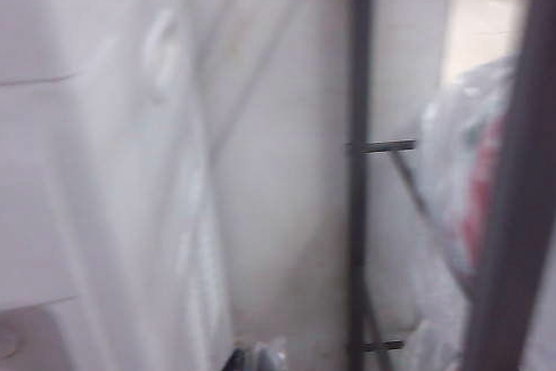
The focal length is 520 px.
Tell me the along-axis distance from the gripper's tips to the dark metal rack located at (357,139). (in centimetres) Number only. 39.9
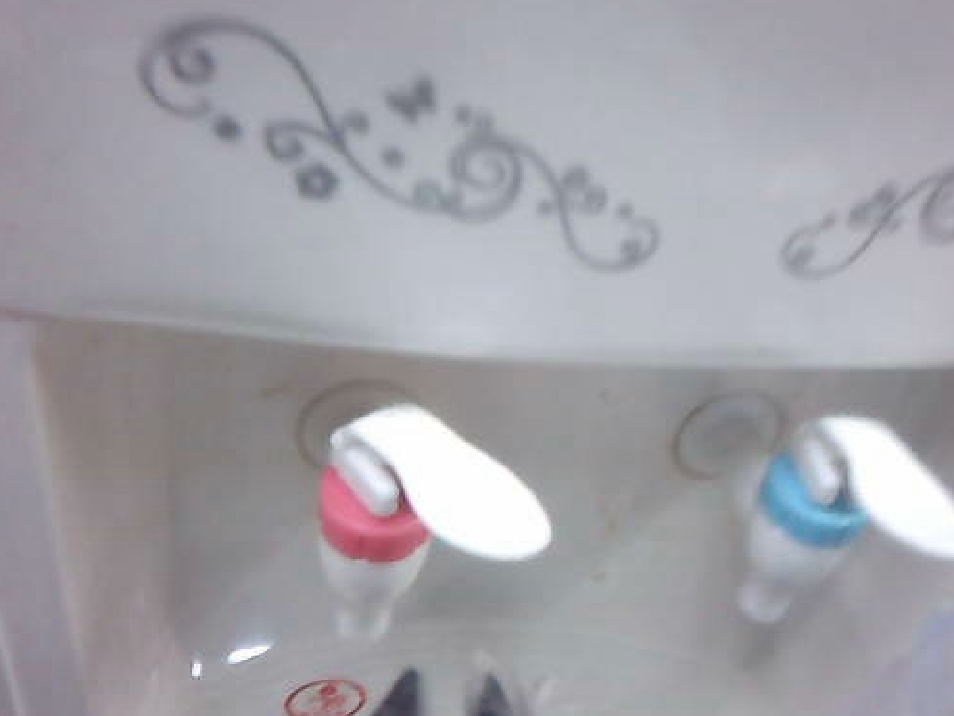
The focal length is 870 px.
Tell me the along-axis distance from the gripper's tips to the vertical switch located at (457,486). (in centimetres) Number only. 5.9
